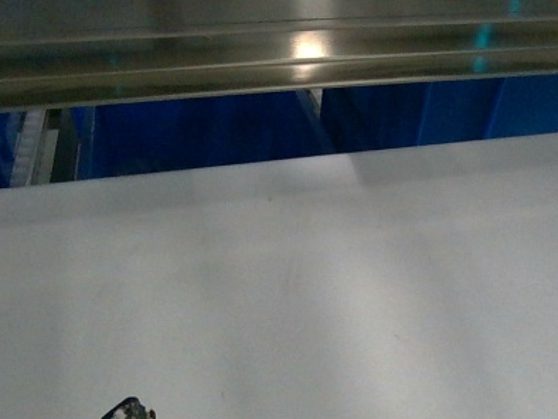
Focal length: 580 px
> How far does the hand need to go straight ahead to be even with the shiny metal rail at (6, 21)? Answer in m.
About 0.198 m.
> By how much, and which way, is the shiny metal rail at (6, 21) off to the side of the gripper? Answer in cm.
Best guess: 15.2 cm left.
